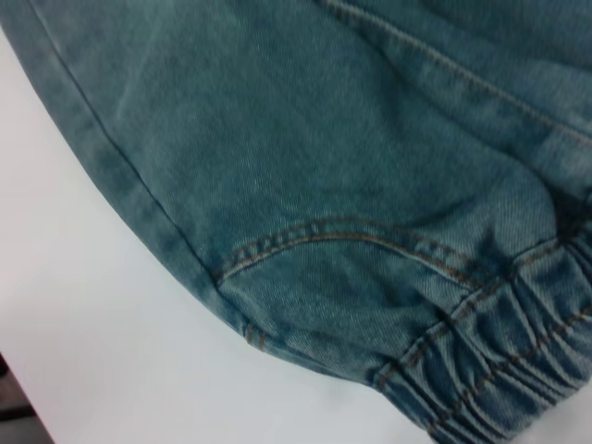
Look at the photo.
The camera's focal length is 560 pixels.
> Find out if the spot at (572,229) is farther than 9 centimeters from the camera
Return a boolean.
true
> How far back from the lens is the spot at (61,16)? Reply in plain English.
32.0 centimeters.
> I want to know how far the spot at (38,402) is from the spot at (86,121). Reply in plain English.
About 14.9 centimeters.
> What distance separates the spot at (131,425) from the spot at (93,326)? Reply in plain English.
Around 5.3 centimeters, point to point.
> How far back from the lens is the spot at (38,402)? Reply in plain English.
I'd estimate 29.1 centimeters.
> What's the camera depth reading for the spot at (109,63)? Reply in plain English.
Depth: 30.3 centimeters.
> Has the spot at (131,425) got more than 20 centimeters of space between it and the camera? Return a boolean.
true
